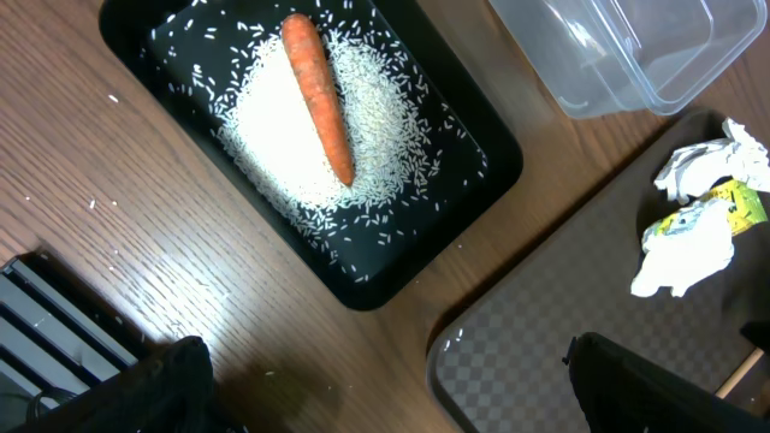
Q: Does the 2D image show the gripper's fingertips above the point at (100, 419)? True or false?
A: True.
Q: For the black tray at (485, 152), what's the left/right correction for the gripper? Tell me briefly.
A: Maybe 0.085 meters right.
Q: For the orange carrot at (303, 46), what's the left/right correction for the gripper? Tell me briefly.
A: Maybe 0.061 meters left.
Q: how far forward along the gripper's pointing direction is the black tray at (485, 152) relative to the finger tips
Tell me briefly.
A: 0.262 meters or so.
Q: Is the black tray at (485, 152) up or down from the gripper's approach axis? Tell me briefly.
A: Move down.
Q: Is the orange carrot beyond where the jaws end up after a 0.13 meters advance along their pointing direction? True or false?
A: True.
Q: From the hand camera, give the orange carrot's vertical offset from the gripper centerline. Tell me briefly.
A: Go 0.060 meters up.
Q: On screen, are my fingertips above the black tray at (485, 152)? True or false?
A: False.
